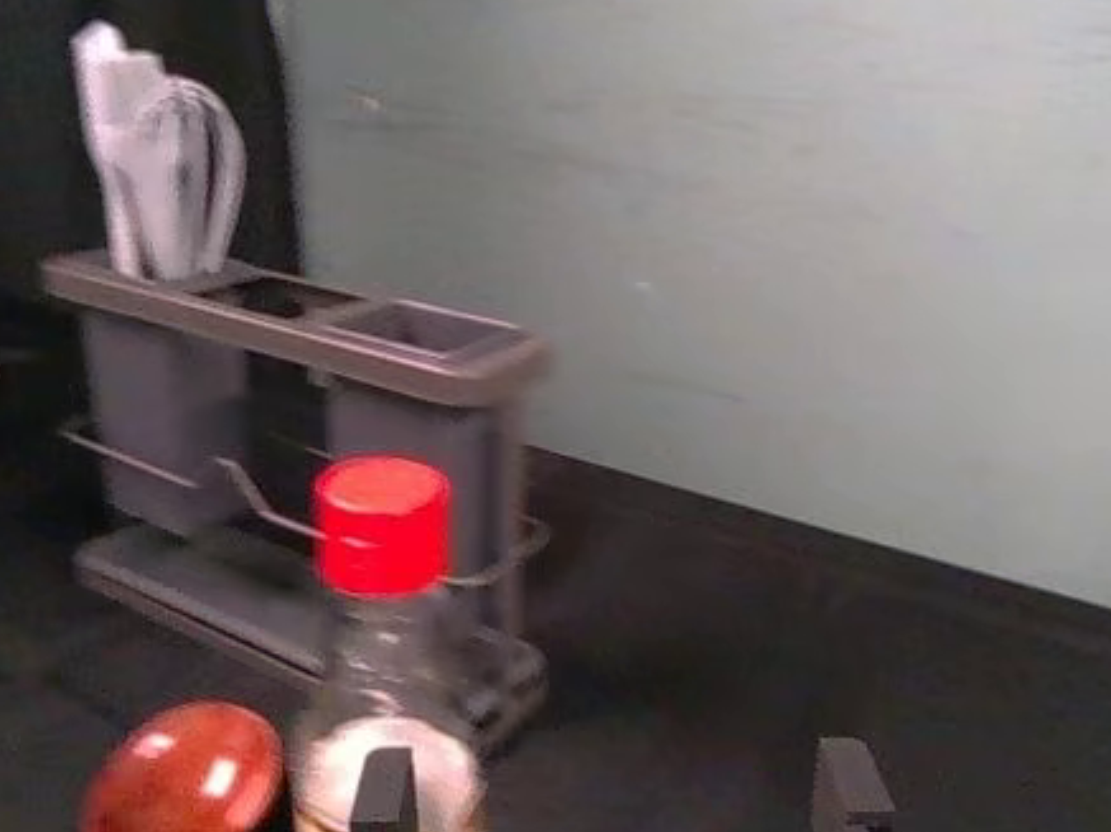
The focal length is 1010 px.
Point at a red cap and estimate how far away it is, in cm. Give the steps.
Location: (382, 505)
Edges: (382, 456), (382, 594)
Size in pixels = 594 - 456 = 138 px
Actual size ≈ 3.2 cm
Depth = focal length · actual size / size in pixels = 1010 · 3.2 / 138 = 23.4 cm
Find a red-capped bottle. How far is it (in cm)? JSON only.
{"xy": [387, 695], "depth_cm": 23.0}
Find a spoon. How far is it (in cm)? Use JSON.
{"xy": [179, 797], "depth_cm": 34.9}
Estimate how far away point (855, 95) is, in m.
0.788
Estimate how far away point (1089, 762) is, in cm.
41.9
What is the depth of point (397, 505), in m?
0.221
